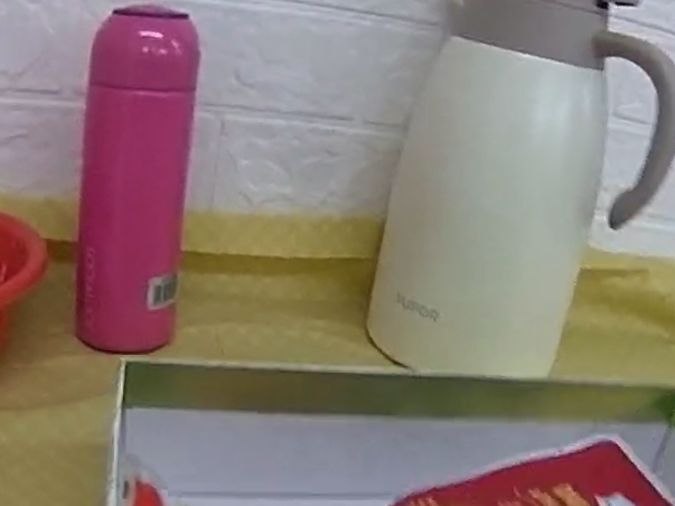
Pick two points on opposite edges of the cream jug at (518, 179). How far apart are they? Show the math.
Actual size: about 15.3 cm
Opposite edges: (401, 149), (640, 212)
Apparent size = sqrt((640 - 401)^2 + (212 - 149)^2) = 247 px
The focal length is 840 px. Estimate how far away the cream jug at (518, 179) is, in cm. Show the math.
Depth = focal length * actual size / apparent size = 840 * 15.3 / 247 = 52.0 cm
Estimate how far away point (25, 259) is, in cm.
43.5
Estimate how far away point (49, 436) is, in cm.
38.8
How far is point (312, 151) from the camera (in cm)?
56.1
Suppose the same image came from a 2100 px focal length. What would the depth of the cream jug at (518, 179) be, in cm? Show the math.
Depth = focal length * actual size / apparent size = 2100 * 15.3 / 247 = 130.1 cm
